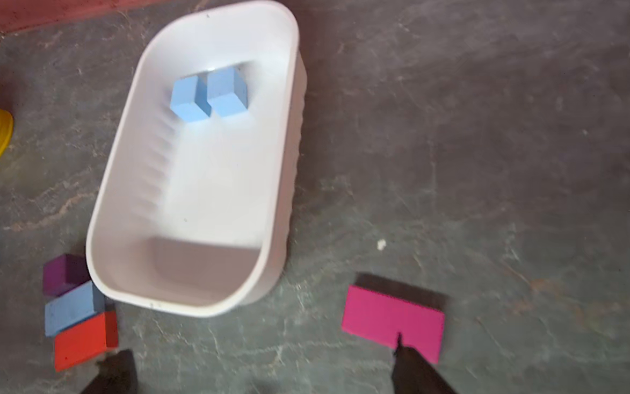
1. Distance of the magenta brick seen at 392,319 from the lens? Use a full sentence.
Along the camera's viewing axis, the magenta brick seen at 392,319 is 25 cm out.
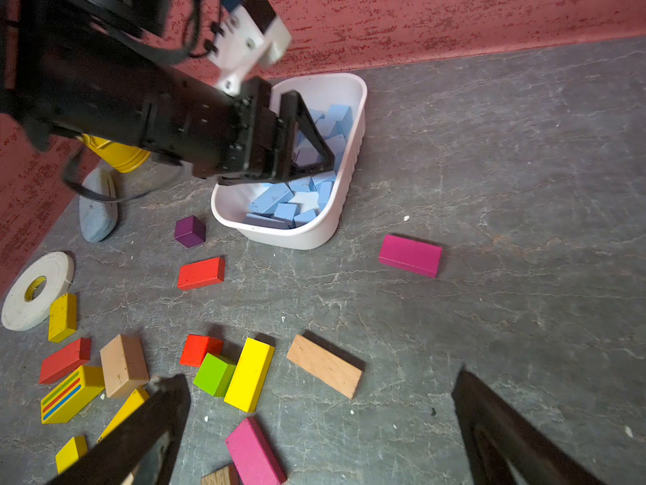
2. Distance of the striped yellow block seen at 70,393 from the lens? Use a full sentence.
Along the camera's viewing axis, the striped yellow block seen at 70,393 is 31 cm out.
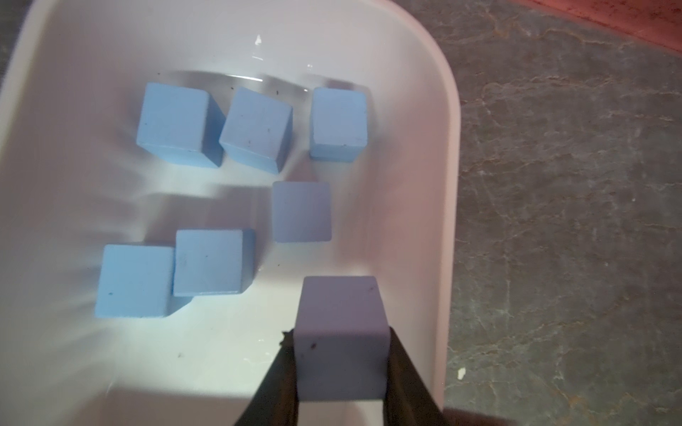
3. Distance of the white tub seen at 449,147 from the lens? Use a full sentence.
Along the camera's viewing axis, the white tub seen at 449,147 is 10 cm out.
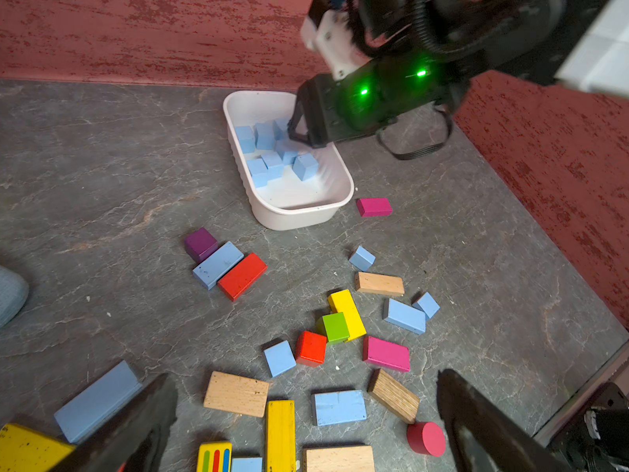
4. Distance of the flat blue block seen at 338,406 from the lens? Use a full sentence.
Along the camera's viewing axis, the flat blue block seen at 338,406 is 30 cm out.
